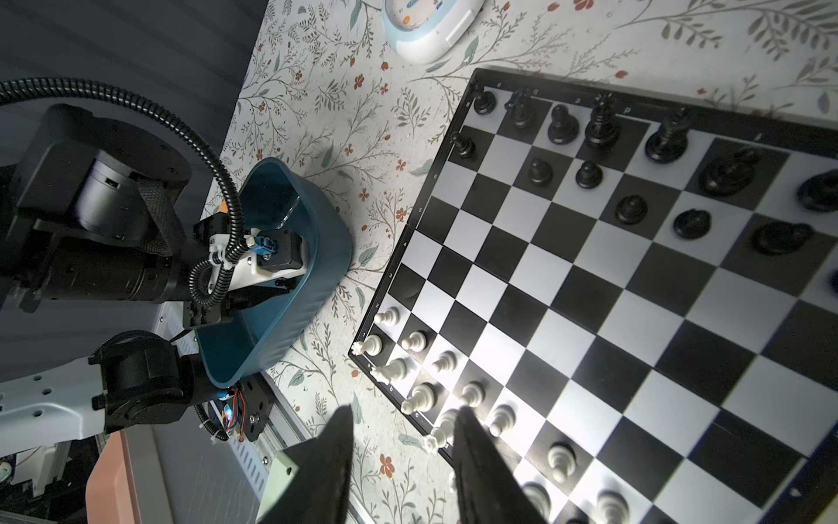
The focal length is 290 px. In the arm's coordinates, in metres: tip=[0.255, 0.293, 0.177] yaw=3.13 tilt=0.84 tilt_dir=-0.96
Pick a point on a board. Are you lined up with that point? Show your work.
Board: pixel (653, 346)
Where the gripper would land if it went straight down: (511, 359)
Error right in the picture ≈ 0.084 m
Error up in the picture ≈ 0.013 m
Picture right, in the arm's axes = (cos(yaw), sin(yaw)) = (cos(3.13), sin(3.13)) = (-1.000, 0.012)
Picture up, in the arm's axes = (-sin(yaw), cos(yaw)) = (-0.012, -1.000)
Move = error right × picture right + error up × picture up = 0.084 × (-1.000, 0.012) + 0.013 × (-0.012, -1.000) = (-0.084, -0.012) m
Target = tip + move = (0.255, 0.293) + (-0.084, -0.012) = (0.171, 0.281) m
Distance to move = √((-0.084)² + (-0.012)²) = 0.085 m
Lined up (within 0.02 m)? 0.085 ≥ 0.02, so no
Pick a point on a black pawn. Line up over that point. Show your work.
Black pawn: pixel (691, 224)
Where the gripper would land if it went straight down: (511, 359)
Error right in the picture ≈ 0.106 m
Error up in the picture ≈ 0.077 m
Picture right, in the arm's axes = (cos(yaw), sin(yaw)) = (cos(3.13), sin(3.13)) = (-1.000, 0.012)
Picture up, in the arm's axes = (-sin(yaw), cos(yaw)) = (-0.012, -1.000)
Move = error right × picture right + error up × picture up = 0.106 × (-1.000, 0.012) + 0.077 × (-0.012, -1.000) = (-0.107, -0.076) m
Target = tip + move = (0.255, 0.293) + (-0.107, -0.076) = (0.148, 0.217) m
Distance to move = √((-0.107)² + (-0.076)²) = 0.131 m
Already lined up (within 0.02 m)? 0.131 ≥ 0.02, so no
